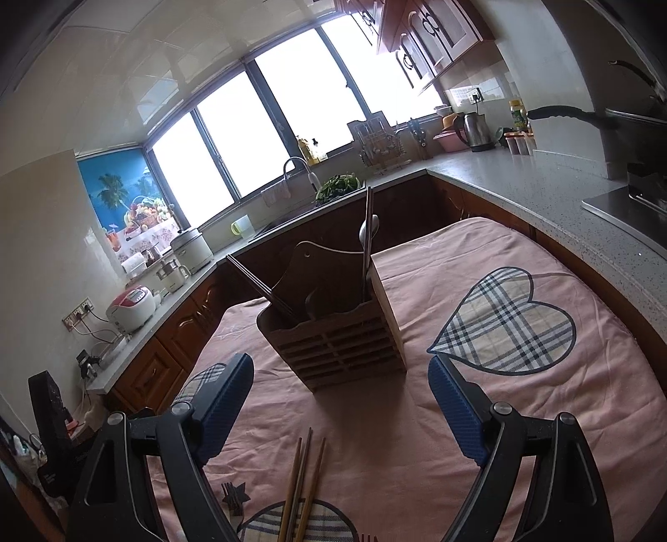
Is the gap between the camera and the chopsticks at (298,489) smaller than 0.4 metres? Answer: Yes
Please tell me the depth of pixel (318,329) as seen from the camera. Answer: 0.287 metres
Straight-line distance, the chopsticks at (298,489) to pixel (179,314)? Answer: 1.275 metres
